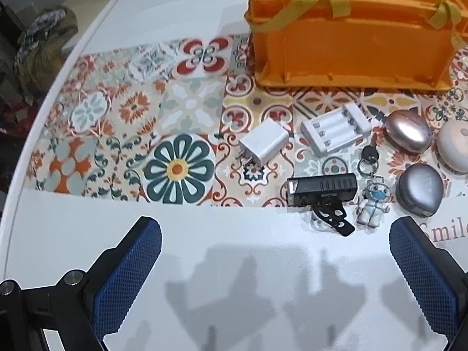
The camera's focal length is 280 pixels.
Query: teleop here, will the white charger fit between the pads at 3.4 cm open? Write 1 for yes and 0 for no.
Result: 0
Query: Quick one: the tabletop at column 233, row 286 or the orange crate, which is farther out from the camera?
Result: The orange crate.
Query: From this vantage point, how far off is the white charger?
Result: 30.7 cm.
